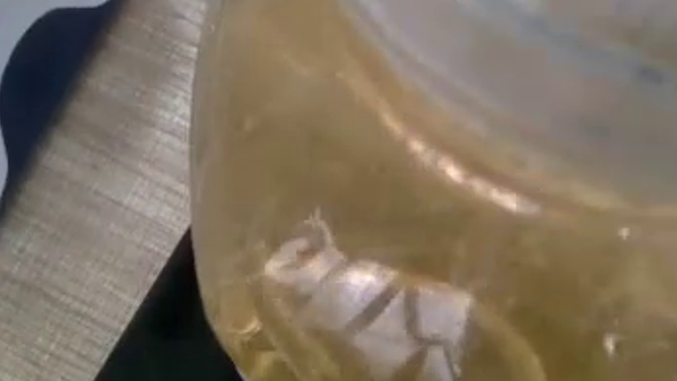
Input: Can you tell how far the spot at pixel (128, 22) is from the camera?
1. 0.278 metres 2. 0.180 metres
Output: 2
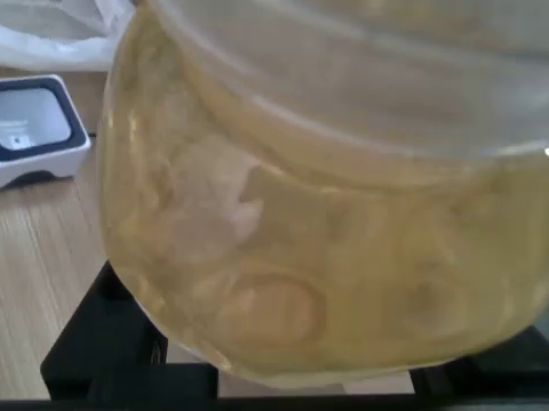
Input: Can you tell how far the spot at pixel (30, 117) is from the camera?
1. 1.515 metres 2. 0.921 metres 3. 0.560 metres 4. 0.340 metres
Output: 4
